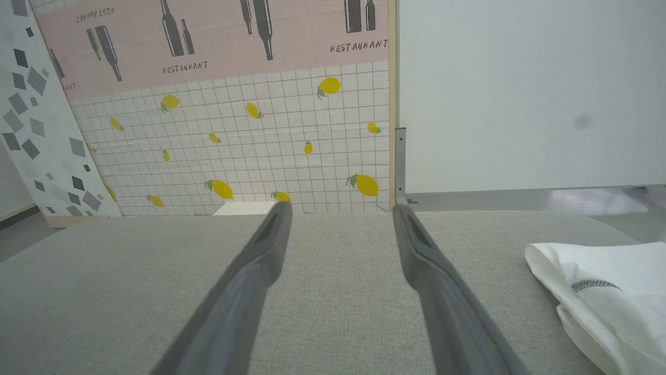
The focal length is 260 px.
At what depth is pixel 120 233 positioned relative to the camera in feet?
1.50

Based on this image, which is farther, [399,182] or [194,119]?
[399,182]

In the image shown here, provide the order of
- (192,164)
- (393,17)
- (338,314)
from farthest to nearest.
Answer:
1. (192,164)
2. (393,17)
3. (338,314)

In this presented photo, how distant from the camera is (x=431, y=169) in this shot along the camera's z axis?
1042 mm

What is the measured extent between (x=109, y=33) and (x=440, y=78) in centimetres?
114.5

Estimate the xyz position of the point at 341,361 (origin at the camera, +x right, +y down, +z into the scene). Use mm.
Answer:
(6, 147, 214)

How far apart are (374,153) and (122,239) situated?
694 millimetres

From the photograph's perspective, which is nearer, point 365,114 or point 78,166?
point 365,114

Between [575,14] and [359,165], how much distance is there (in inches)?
33.07

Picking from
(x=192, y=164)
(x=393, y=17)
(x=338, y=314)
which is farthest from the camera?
(x=192, y=164)

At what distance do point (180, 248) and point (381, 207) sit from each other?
2.252 ft

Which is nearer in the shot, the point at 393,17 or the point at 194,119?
the point at 393,17

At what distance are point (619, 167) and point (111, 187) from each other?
208.1 centimetres

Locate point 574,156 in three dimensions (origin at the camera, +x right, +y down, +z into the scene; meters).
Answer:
(0.912, -0.114, 0.941)

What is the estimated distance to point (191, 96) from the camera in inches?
34.44

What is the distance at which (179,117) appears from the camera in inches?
36.01

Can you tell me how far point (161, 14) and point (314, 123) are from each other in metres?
0.59

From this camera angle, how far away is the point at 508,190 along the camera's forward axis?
3.387ft

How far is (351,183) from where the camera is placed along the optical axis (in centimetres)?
92.0

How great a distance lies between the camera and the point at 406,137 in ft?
3.29

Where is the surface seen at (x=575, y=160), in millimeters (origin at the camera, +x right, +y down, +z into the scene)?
(919, -98, 947)

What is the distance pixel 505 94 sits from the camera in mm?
894

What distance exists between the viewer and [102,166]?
3.462 feet
